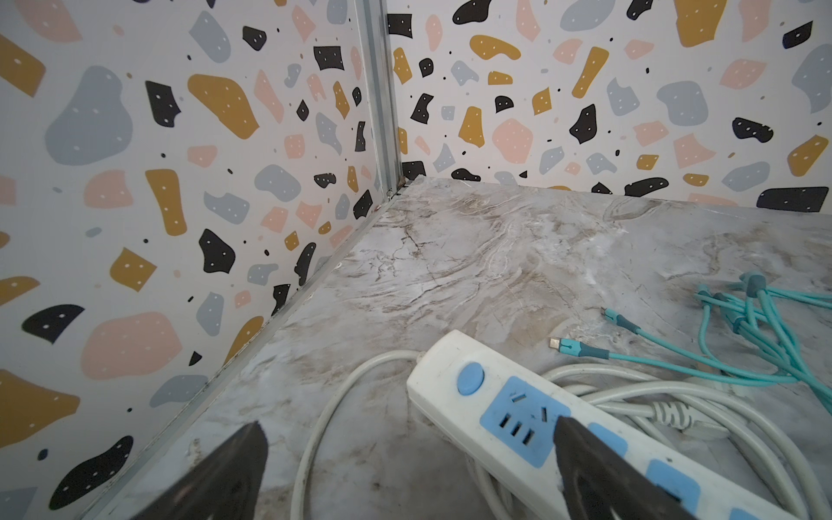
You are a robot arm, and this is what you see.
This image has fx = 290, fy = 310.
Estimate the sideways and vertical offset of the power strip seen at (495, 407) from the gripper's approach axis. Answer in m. It's 0.05 m to the right and 0.04 m down in the gripper's frame.
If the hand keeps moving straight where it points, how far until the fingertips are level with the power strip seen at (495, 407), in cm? That'd be 5 cm.
